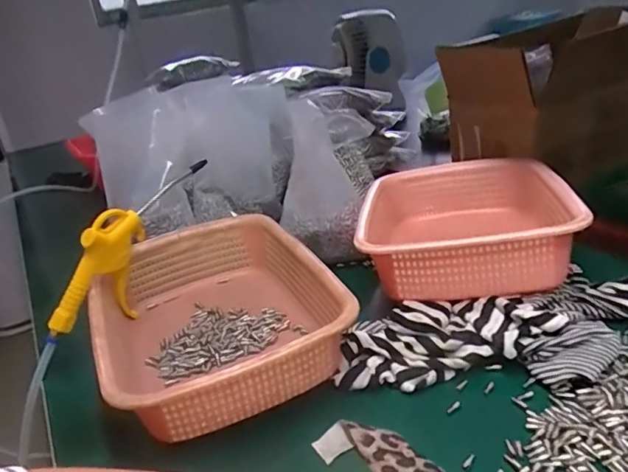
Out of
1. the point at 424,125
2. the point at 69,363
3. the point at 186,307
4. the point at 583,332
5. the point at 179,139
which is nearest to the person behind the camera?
the point at 583,332

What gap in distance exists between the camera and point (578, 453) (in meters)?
0.363

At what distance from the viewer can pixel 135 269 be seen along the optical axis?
2.086 feet

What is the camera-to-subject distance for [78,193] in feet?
4.150

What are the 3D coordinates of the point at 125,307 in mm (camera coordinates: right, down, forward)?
(-215, 81, 599)

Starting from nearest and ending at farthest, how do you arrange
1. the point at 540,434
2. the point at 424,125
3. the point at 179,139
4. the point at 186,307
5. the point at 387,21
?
the point at 540,434 < the point at 186,307 < the point at 179,139 < the point at 424,125 < the point at 387,21

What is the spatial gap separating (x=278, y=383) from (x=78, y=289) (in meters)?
0.248

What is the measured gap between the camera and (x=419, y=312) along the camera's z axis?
496 mm

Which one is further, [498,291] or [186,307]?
[186,307]

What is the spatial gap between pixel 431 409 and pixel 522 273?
0.496 feet

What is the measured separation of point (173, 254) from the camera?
2.114ft

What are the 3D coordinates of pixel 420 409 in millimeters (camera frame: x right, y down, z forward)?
(88, 143, 431)

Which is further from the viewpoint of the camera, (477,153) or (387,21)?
(387,21)

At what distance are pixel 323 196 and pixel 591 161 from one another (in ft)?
1.410

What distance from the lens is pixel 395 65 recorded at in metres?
1.263

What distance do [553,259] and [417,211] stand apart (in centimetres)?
26.0

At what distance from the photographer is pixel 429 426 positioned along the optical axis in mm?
416

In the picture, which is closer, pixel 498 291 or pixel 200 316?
pixel 498 291

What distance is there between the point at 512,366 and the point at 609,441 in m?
0.096

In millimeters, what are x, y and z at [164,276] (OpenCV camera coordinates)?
(-184, 50, 644)

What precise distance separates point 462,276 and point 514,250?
0.053 meters

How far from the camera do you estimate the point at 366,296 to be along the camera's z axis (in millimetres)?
697

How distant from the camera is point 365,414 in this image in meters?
0.445
